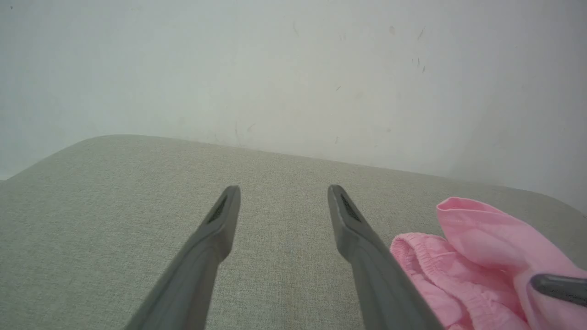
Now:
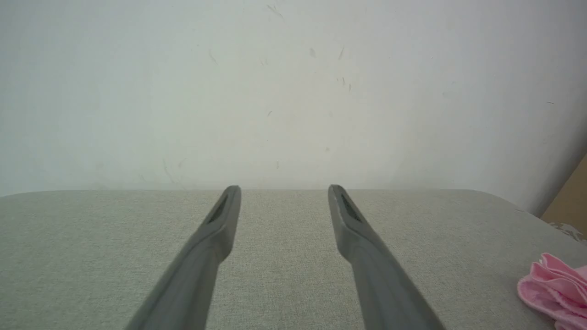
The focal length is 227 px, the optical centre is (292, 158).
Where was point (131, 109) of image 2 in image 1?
[216, 71]
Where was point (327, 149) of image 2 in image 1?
[387, 130]
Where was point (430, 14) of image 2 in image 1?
[522, 1]
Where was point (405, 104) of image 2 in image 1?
[477, 93]
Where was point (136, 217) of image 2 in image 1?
[223, 161]
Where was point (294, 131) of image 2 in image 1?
[357, 108]
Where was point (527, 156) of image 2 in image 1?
out of view
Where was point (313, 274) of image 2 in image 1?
[378, 228]
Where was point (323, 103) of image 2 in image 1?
[392, 83]
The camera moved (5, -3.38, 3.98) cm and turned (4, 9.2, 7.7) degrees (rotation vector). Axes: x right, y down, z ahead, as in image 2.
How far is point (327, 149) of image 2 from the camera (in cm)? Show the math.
In image 1: (387, 130)
Lens distortion: small
Corrected for the turn = (387, 130) rotated by (-4, -9.2, -7.7) degrees = (343, 138)
Parallax in x = 343 - 327 = 16 px
Pixels from centre = 343 - 292 = 51 px
Depth = (focal length * move right - pixels from centre * move ahead) / parallax = (227 * 5 - 51 * 3.98) / 16 = (1135 - 202.98) / 16 = 932.02 / 16 = 58.3 cm
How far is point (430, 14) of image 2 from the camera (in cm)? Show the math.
In image 1: (522, 1)
Lens distortion: too large to triangulate
Depth ≈ 47.8 cm
